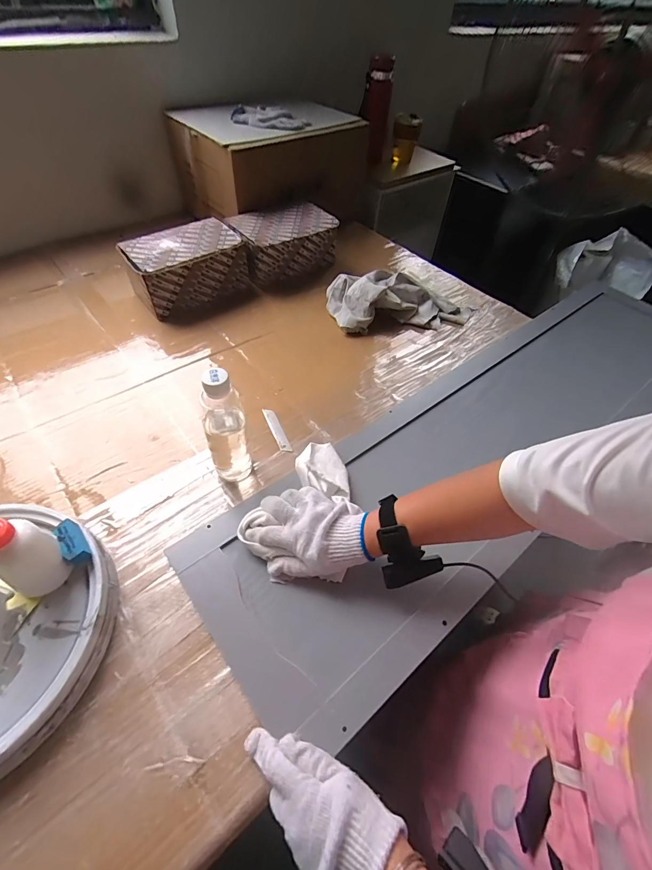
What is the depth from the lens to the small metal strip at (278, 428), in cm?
65.3
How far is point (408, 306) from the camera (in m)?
0.830
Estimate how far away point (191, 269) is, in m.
0.812
